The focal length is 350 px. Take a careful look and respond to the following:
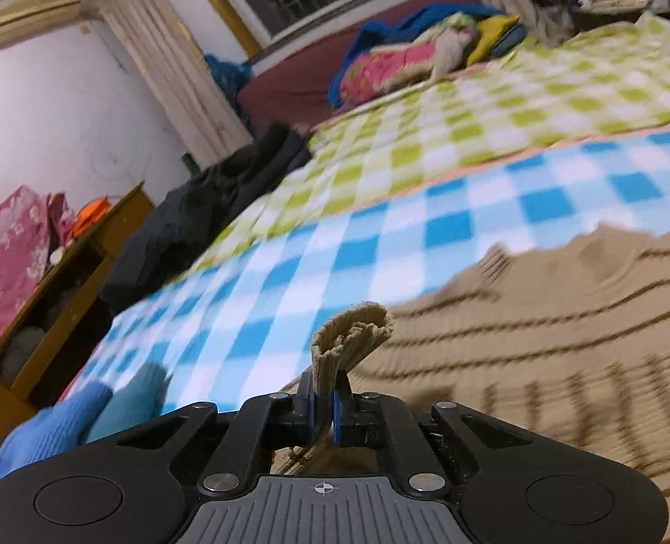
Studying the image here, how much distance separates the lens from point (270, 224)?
0.611 meters

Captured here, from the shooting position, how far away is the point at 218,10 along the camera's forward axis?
172.9 centimetres

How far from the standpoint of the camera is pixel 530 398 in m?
0.167

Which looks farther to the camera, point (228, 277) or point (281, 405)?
point (228, 277)

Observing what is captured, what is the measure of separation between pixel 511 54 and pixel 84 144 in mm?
2113

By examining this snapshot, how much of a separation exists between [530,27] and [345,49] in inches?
38.83

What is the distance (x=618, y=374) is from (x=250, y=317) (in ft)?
1.233

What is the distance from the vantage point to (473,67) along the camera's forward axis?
2.878ft

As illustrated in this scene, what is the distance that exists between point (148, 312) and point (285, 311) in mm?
439

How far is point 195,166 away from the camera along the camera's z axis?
220.3 centimetres

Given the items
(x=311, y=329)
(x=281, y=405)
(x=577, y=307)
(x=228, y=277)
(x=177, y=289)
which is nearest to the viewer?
(x=281, y=405)

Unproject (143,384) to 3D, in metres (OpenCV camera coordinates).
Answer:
(-0.228, 0.130, 0.357)

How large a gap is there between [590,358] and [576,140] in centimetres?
33.7

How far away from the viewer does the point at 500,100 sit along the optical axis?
0.566m

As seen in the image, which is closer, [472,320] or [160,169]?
[472,320]

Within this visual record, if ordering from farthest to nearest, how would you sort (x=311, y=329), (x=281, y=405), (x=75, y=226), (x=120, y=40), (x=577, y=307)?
(x=120, y=40)
(x=75, y=226)
(x=311, y=329)
(x=577, y=307)
(x=281, y=405)

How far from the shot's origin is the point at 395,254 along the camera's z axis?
14.62 inches

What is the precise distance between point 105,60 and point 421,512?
2.742 metres

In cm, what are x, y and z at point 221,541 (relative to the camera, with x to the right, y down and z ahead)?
(-1.6, 3.8, 3.7)

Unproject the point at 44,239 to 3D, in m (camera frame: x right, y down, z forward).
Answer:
(-1.257, -0.169, 1.136)

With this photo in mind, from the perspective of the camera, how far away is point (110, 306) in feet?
2.558

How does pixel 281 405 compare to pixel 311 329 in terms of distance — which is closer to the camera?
pixel 281 405

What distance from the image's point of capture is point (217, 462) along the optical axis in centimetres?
5.9
